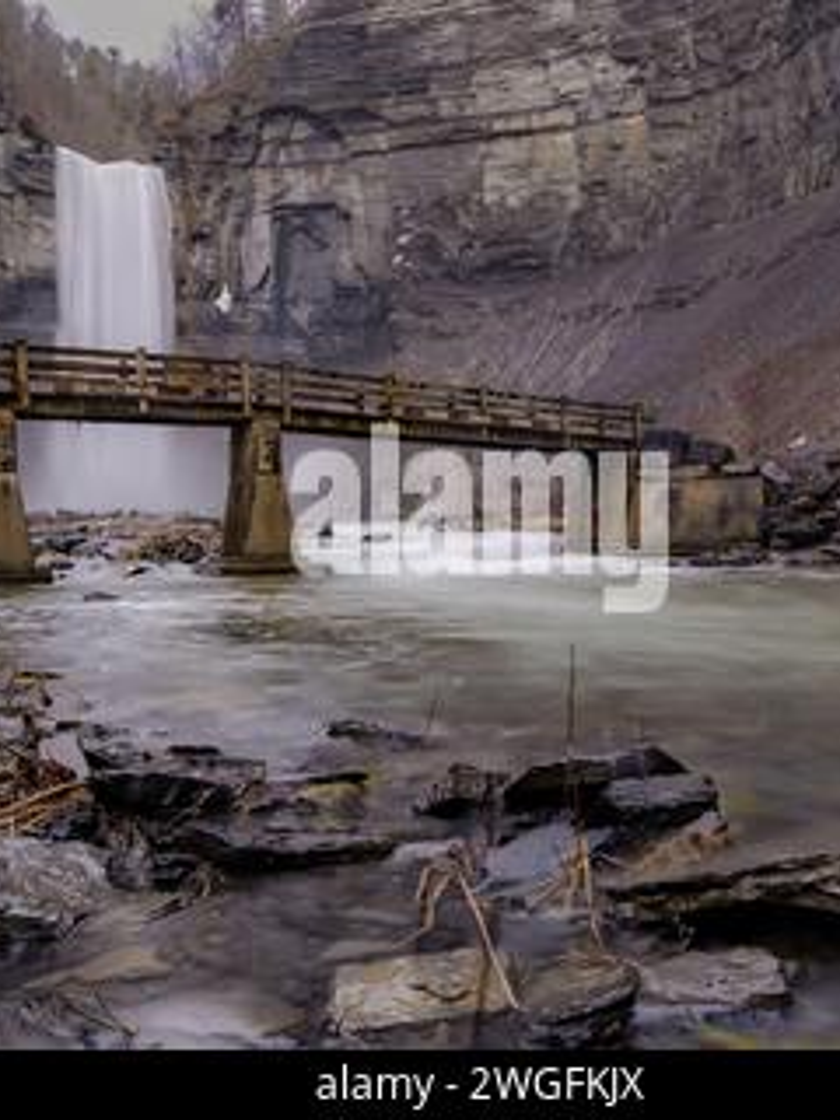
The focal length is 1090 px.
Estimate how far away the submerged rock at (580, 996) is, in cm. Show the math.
Edge pixels: (520, 1001), (637, 1001)
True size: about 32.7 cm
Size in the image = 637 - 520 = 117 px
Depth = focal length * true size / size in the image = 1090 * 32.7 / 117 = 304.6 cm
